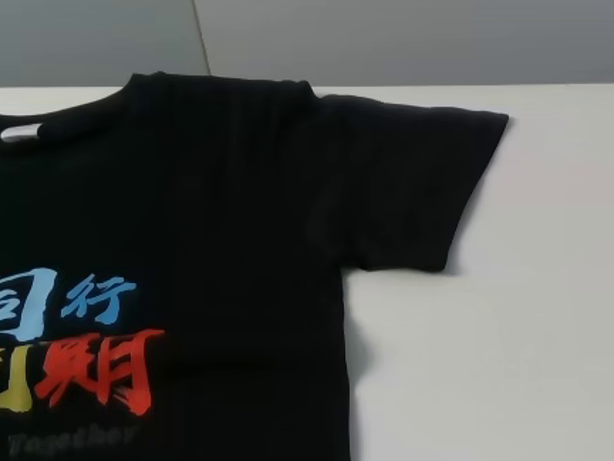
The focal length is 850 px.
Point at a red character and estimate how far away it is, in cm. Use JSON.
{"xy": [68, 356], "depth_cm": 47.8}
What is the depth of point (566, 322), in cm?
49.6
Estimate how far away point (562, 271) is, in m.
0.52
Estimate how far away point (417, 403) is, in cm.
46.3
